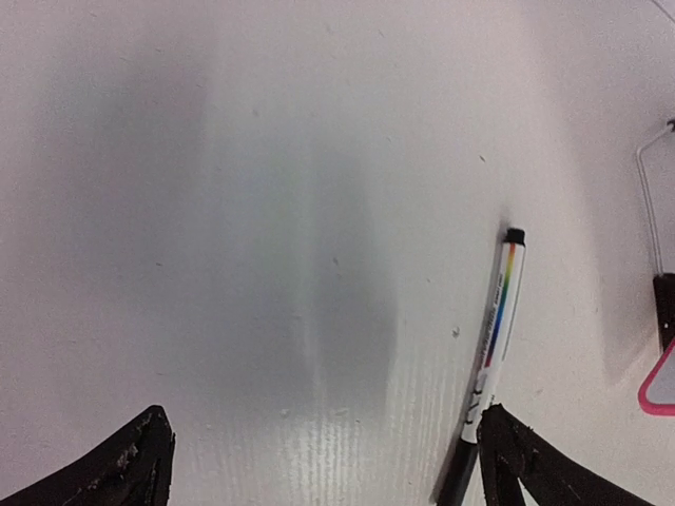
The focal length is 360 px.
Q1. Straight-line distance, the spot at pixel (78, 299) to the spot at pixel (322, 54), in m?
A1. 0.14

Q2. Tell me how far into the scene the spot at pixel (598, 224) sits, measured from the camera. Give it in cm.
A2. 18

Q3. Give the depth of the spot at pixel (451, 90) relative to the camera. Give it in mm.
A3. 156

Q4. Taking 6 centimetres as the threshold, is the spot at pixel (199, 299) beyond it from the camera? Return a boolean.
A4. True

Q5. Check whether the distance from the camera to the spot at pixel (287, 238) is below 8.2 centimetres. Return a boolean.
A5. False

